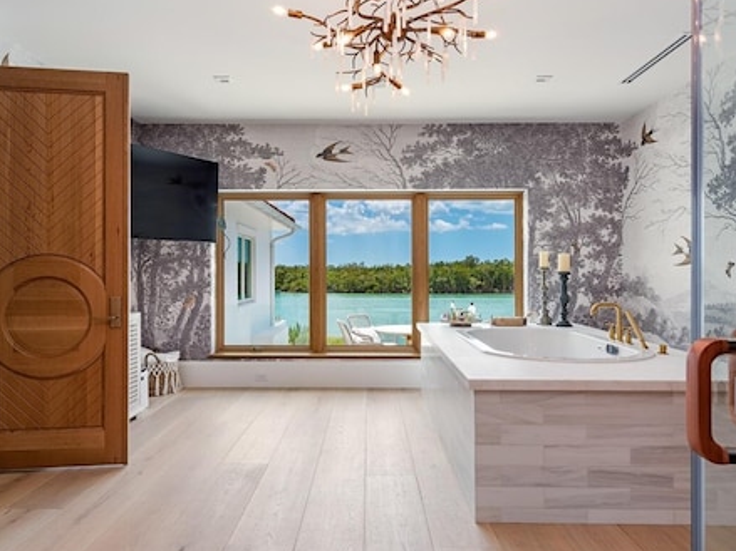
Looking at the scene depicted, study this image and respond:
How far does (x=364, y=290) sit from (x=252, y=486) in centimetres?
302

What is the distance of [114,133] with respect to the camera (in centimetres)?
319

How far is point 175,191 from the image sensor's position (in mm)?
4879

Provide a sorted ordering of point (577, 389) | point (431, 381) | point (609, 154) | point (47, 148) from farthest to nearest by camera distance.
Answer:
point (609, 154) > point (431, 381) > point (47, 148) > point (577, 389)

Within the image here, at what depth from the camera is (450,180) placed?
534 centimetres

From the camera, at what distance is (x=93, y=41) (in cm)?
354

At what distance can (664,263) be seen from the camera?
4.60 metres

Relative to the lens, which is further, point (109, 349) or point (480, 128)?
point (480, 128)

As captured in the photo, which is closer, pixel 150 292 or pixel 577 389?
pixel 577 389

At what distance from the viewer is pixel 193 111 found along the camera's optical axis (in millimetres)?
4979

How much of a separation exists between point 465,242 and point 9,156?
151 inches

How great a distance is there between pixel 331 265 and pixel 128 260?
261cm

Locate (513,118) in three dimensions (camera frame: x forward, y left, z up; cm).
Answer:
(517, -130, 140)

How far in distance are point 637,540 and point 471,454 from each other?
708 mm

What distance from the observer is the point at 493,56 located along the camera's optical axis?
12.3 ft

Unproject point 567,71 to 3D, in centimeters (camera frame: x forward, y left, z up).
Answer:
(403, -138, 142)

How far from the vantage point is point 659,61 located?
387 centimetres

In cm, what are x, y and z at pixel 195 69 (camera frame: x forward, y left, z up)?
(397, 119, 142)

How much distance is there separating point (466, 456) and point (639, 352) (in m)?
1.37

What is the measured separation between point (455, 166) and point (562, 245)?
1.23 metres

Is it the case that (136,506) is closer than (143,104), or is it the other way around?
(136,506)

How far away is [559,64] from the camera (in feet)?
12.8

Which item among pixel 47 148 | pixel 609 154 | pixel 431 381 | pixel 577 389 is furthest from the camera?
pixel 609 154
